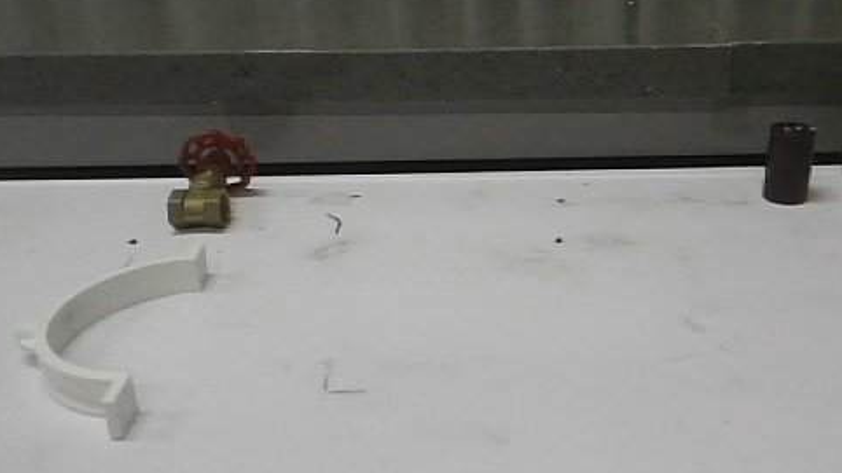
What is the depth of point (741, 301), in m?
0.478
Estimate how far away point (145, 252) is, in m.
0.543
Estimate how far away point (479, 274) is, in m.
0.511
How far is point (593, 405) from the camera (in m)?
0.392
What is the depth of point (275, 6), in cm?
132.6
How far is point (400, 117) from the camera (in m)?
0.652
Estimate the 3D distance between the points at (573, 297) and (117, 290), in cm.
25.0
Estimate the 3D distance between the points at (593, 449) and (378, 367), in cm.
11.9
